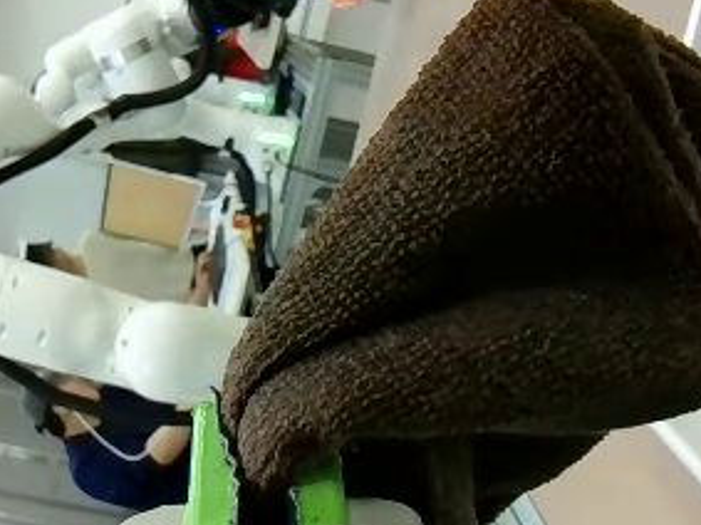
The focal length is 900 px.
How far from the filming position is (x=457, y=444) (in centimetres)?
13.8

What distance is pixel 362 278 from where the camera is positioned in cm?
12.2

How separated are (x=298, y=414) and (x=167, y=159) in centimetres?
297.8

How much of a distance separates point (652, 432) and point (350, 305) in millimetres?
345

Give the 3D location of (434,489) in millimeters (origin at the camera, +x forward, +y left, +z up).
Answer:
(133, -13, -34)

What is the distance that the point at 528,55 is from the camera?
112mm

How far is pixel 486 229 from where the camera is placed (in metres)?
0.119

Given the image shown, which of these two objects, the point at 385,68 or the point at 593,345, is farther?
the point at 385,68

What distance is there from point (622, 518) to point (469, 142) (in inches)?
14.54

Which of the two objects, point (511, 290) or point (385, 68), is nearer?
point (511, 290)

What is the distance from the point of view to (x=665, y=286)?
0.406 ft

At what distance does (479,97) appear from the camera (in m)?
0.116

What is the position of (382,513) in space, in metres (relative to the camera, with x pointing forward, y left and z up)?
(0.118, -0.005, -0.034)

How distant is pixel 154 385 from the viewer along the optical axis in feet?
2.894

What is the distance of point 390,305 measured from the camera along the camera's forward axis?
0.123m

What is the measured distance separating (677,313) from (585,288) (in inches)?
0.57

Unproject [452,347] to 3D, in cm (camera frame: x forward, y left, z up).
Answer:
(12.0, -1.4, -1.1)

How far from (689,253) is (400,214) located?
0.042m

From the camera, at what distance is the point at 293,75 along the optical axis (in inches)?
109.49
